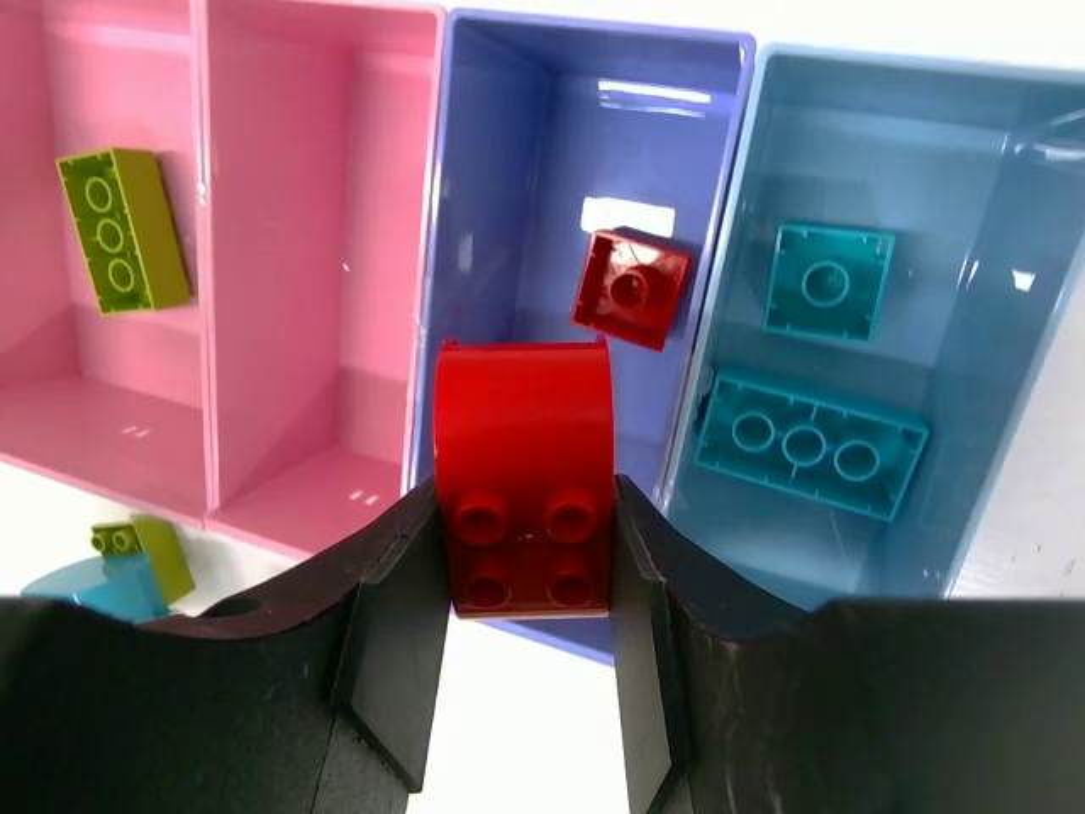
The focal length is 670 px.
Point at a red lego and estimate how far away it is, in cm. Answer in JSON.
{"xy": [521, 411], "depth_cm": 11.5}
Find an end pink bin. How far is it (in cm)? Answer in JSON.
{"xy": [243, 414], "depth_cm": 22.9}
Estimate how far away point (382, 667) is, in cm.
8.5
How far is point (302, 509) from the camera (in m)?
0.239
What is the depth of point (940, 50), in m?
0.190
